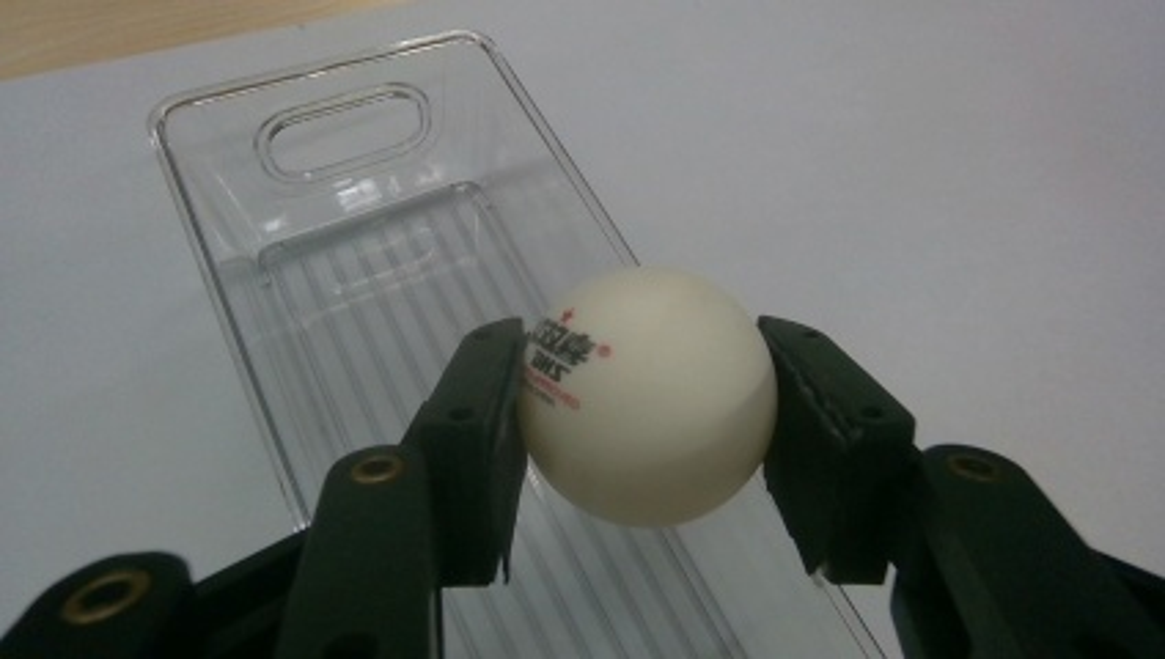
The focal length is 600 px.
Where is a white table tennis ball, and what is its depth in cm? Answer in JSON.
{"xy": [685, 454], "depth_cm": 7.8}
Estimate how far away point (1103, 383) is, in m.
0.267
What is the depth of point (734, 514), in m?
0.214
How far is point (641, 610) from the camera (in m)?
0.196
